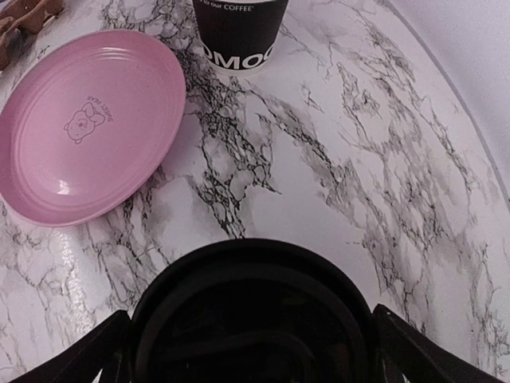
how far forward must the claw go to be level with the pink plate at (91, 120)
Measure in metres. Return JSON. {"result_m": 0.162}
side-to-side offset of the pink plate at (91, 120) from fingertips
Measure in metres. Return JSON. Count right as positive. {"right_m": -0.143}
